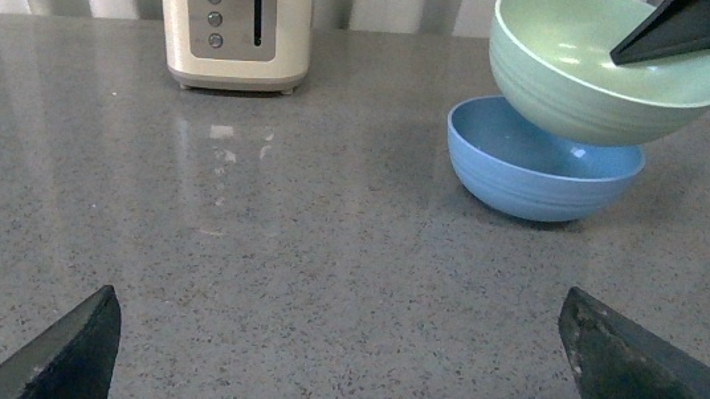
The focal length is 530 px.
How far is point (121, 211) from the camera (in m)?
0.377
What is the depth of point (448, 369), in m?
0.270
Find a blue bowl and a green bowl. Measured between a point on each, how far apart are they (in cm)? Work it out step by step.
Blue bowl: pixel (531, 174), depth ≈ 33.4 cm
Green bowl: pixel (555, 33), depth ≈ 38.1 cm
Difference in the image plane ≈ 11.1 cm
Depth difference = 38.1 - 33.4 = 4.7 cm
Distance = √(difference in the image plane² + depth difference²) = √(11.1² + 4.7²) = 12.1 cm
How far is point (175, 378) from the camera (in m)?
0.259
